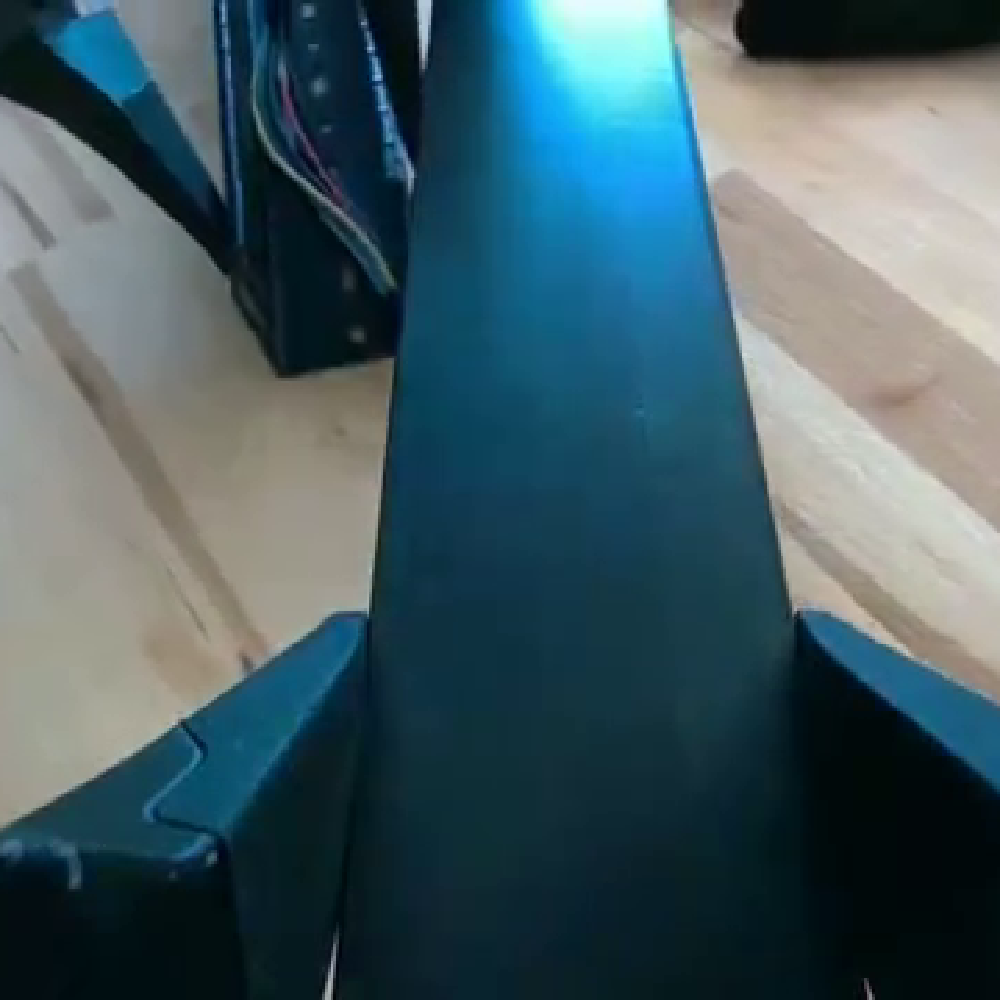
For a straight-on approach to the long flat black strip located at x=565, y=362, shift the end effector 0.2 centimeters to the left and 3.2 centimeters up.
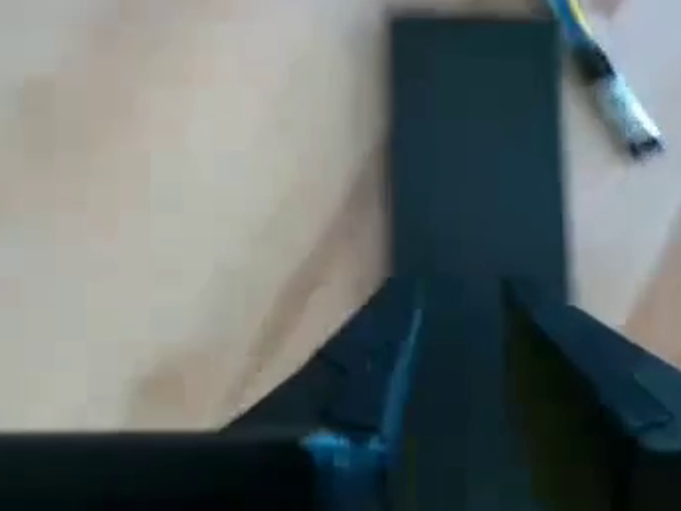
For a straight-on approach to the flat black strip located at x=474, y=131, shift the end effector 0.9 centimeters to the right and 1.0 centimeters up.
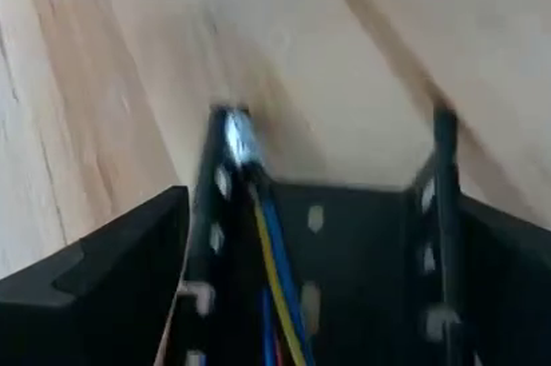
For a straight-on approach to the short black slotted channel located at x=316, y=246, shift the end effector 0.4 centimeters to the right and 1.7 centimeters down.
